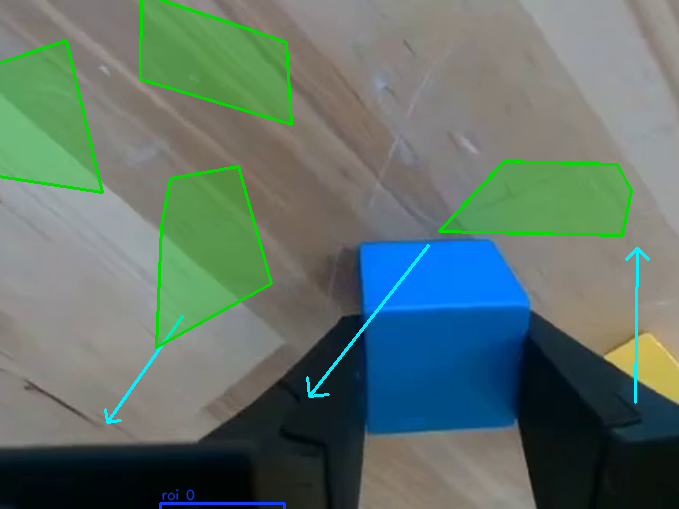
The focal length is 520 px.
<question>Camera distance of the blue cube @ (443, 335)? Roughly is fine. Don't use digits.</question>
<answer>Nine centimetres</answer>
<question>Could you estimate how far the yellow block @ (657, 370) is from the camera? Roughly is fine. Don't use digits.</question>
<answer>Twelve centimetres</answer>
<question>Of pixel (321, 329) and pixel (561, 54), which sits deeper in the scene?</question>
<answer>Pixel (321, 329)</answer>
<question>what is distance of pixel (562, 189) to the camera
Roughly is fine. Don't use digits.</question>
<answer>Eleven centimetres</answer>
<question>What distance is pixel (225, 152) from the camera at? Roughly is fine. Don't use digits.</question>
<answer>Eleven centimetres</answer>
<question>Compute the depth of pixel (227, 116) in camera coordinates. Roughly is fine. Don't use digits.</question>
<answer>Eleven centimetres</answer>
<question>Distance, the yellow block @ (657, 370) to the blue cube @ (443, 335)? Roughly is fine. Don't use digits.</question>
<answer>Seven centimetres</answer>
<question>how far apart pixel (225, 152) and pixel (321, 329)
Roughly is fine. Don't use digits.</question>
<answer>Five centimetres</answer>
